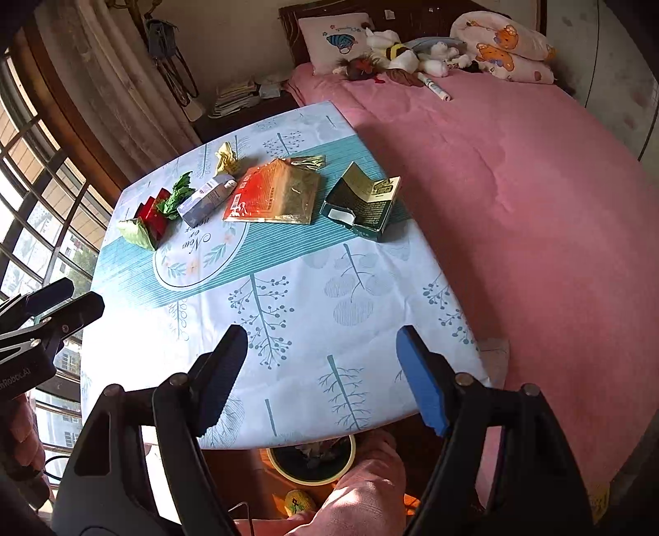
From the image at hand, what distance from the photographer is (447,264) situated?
43.8cm

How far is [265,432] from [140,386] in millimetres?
218

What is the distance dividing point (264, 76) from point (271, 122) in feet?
3.230

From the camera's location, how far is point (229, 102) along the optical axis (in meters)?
1.107

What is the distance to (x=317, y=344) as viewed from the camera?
0.945ft

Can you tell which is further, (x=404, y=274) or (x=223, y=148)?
(x=223, y=148)

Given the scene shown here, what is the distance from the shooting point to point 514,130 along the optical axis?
0.643 metres

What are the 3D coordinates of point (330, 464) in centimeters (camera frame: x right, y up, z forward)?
(2.1, -61.2, 59.7)

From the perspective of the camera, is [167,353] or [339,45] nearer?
[167,353]

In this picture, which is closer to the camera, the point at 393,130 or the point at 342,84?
the point at 393,130

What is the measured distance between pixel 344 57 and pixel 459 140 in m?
0.815

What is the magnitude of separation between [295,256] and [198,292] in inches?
6.20

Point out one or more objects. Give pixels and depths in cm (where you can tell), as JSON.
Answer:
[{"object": "slipper", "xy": [299, 501]}, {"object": "green box", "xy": [363, 206], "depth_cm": 33.5}, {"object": "bin", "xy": [313, 480], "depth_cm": 50.4}, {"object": "pink cover", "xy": [536, 186], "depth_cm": 50.4}]

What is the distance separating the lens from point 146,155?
0.885m

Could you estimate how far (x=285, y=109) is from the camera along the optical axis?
3.603ft

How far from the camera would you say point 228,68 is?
1.115 meters

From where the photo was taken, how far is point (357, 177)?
34.9 centimetres

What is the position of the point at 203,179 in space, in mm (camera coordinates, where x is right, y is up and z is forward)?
(-261, 179, 495)
